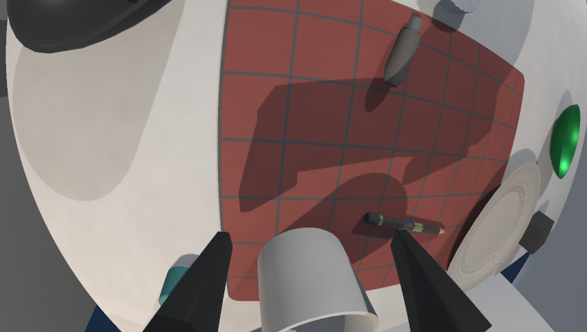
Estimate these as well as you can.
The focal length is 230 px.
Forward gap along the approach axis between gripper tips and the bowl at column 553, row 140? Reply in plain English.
It's 9.7 cm.
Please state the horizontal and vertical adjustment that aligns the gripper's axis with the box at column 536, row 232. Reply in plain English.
Correction is 42.2 cm right and 11.4 cm down.
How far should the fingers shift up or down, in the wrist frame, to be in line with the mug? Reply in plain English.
1.2 cm down.
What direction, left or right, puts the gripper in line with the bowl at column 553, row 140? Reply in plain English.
Hmm, right.
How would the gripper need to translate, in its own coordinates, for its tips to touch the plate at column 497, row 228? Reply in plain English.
It's 27.4 cm right, 8.3 cm down and 6.7 cm forward.
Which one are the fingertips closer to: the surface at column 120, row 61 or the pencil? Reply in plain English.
The pencil is nearer.
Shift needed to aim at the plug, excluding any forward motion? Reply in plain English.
Go 5.4 cm right and 10.7 cm up.
